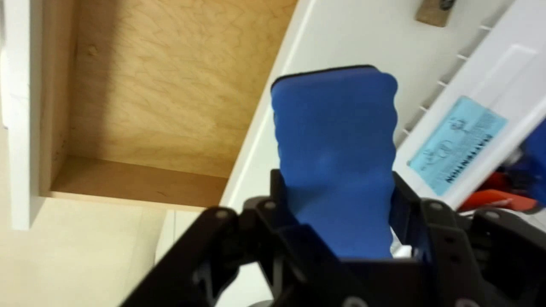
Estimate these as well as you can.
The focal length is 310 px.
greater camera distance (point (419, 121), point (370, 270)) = point (419, 121)
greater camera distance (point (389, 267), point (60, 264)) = point (60, 264)
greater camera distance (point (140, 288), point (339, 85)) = point (339, 85)
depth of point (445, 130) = 0.36 m
